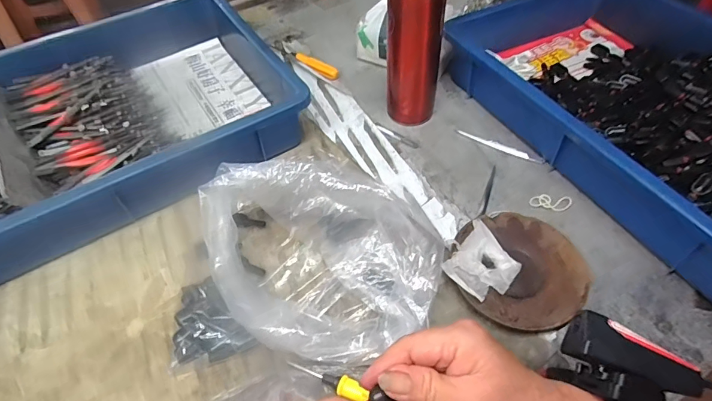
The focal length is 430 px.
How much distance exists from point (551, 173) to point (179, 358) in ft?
1.347

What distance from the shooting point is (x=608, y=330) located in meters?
0.265

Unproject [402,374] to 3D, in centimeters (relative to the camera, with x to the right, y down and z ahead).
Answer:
(2.8, 10.5, 25.8)

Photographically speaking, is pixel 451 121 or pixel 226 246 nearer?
pixel 226 246

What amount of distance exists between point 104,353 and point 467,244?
0.331 meters

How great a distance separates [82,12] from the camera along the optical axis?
1599mm

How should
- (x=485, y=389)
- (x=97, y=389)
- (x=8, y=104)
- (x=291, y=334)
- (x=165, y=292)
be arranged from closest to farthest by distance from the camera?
(x=485, y=389) < (x=291, y=334) < (x=97, y=389) < (x=165, y=292) < (x=8, y=104)

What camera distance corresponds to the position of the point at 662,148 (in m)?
0.413

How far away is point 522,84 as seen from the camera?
17.88 inches

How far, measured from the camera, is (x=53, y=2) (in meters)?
1.915

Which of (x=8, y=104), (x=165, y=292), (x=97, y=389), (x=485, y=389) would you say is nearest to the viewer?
(x=485, y=389)

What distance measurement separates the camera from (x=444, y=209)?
448 millimetres

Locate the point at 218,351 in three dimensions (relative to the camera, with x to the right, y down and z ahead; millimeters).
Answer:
(-112, 123, 351)

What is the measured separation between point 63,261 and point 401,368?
0.357 m

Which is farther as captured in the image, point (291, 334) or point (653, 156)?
point (653, 156)

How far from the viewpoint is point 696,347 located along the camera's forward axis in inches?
13.65

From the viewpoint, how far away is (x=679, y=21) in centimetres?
53.2

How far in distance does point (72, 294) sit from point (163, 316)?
0.095m

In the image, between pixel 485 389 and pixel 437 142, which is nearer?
pixel 485 389

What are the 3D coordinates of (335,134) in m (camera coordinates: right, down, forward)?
(-0.025, -0.080, 0.522)

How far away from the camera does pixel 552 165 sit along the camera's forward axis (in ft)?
1.535

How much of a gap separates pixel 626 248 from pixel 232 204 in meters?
0.373

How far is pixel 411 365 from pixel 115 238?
33.9 cm
